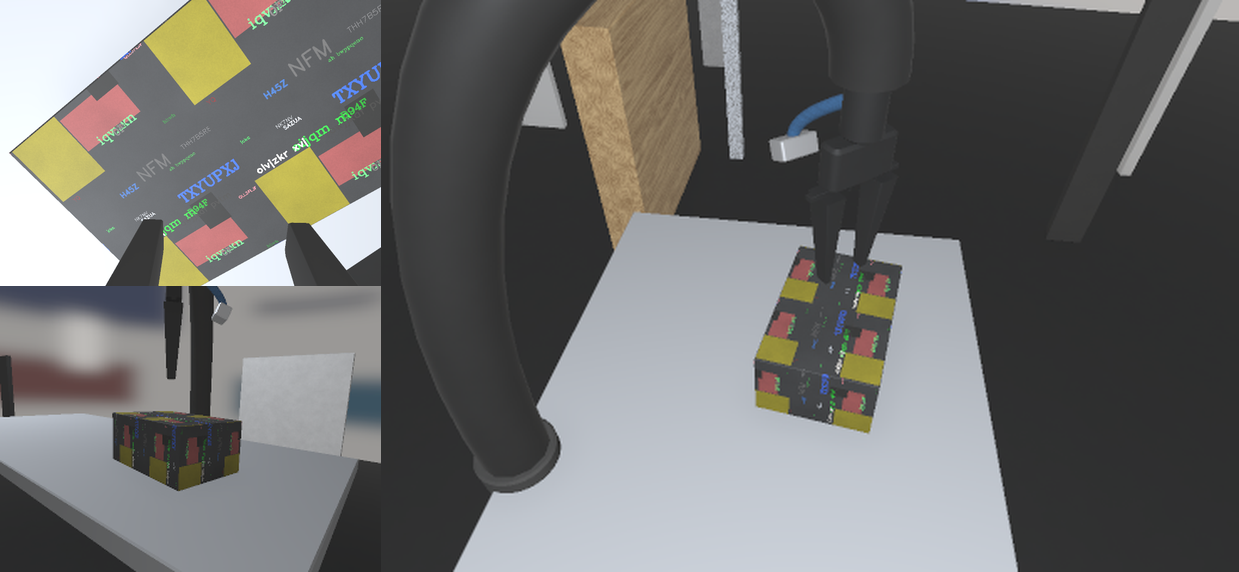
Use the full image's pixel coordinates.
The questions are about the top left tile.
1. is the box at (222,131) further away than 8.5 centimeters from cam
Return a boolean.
True
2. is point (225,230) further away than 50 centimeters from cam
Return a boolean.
False
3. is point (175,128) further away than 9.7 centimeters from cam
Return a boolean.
True
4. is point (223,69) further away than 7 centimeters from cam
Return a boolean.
True
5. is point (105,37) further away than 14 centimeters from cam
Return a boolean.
True
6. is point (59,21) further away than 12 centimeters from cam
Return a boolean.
True
